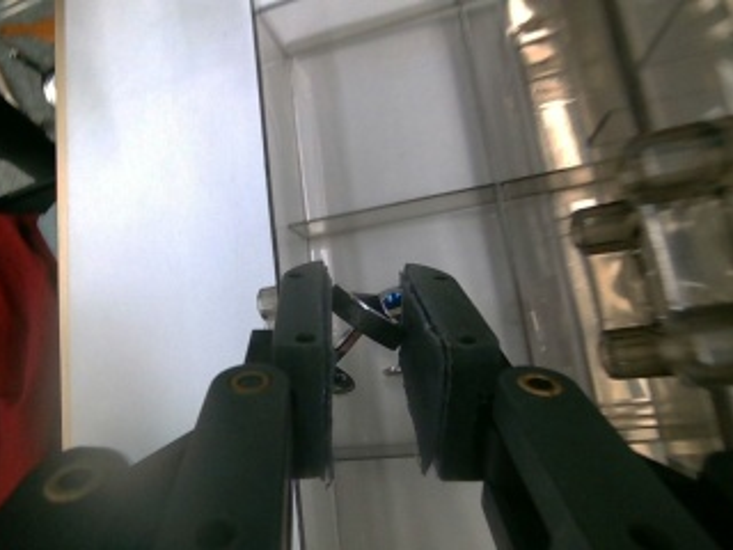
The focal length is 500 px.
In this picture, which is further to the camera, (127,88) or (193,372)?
(127,88)

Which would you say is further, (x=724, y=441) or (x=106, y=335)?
(x=106, y=335)

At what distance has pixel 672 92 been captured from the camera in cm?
8.2

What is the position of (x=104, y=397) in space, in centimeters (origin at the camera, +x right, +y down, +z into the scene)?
(-10.0, 4.7, 18.0)

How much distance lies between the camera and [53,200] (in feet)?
1.37

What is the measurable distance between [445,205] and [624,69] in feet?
0.24

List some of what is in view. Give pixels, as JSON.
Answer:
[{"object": "small ring", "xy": [374, 317]}]

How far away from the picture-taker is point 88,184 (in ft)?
0.65

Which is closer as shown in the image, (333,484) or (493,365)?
(493,365)

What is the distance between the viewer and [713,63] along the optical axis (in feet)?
0.24

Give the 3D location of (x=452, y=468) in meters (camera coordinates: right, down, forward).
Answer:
(0.013, 0.030, 0.080)

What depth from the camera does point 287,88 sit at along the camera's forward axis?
0.605 feet

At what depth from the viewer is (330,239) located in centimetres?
17.1

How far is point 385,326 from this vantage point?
9.8 cm

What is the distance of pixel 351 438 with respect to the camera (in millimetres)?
158

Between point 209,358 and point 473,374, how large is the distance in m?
0.12

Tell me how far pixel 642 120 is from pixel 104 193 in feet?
0.61

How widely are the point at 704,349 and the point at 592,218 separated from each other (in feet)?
0.14
